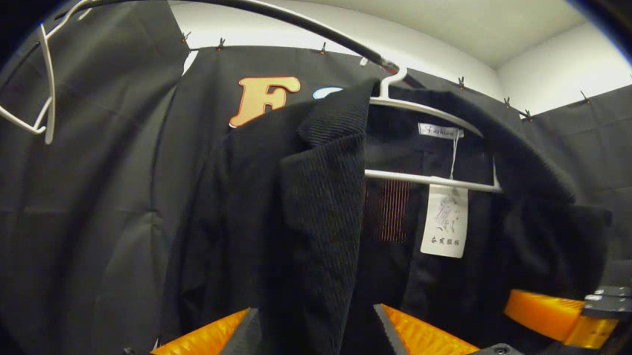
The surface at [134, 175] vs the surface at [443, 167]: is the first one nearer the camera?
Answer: no
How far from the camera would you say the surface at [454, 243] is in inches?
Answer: 7.8
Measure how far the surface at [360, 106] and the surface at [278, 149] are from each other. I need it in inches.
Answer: 4.0
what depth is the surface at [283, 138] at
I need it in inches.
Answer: 10.0
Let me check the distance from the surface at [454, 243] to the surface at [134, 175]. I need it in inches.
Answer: 40.1
